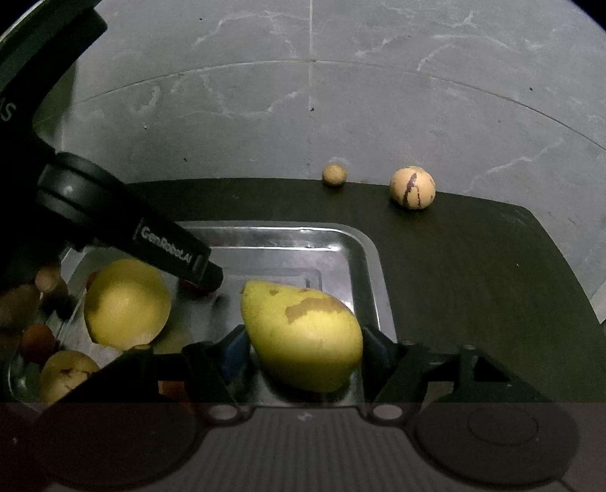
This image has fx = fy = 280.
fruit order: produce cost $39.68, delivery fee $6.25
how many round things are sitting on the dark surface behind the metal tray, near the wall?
two of them

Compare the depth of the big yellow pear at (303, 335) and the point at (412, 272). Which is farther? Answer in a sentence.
The point at (412, 272) is further.

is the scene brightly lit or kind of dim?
it's kind of dim, with the lower left especially dark.

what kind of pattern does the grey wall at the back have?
it has pale, marble-like veins running across it.

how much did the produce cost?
the produce cost $39.68.

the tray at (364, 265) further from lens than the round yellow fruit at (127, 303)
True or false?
true

